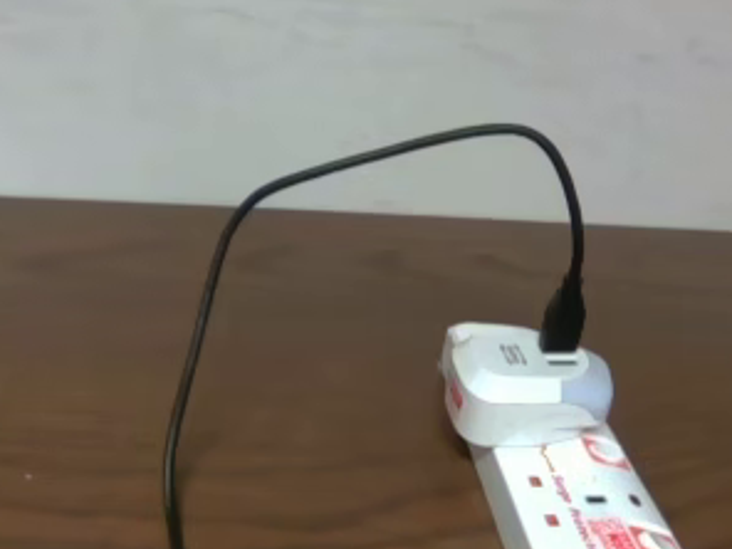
distance from camera to the surface at 374,169 = 62 cm
closest to lens, the surface at 65,285 or the surface at 18,406 = The surface at 18,406
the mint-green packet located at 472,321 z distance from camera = Can't see any mint-green packet
